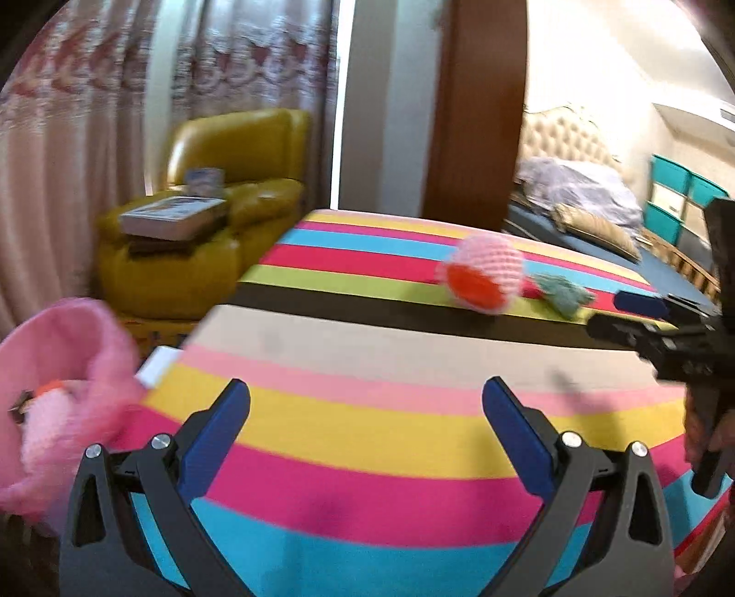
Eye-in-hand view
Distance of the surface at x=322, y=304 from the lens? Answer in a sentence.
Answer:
The surface at x=322, y=304 appears at a camera distance of 267 mm.
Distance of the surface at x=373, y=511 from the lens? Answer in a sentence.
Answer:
The surface at x=373, y=511 appears at a camera distance of 115 mm.
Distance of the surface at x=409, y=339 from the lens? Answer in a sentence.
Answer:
The surface at x=409, y=339 appears at a camera distance of 233 mm.
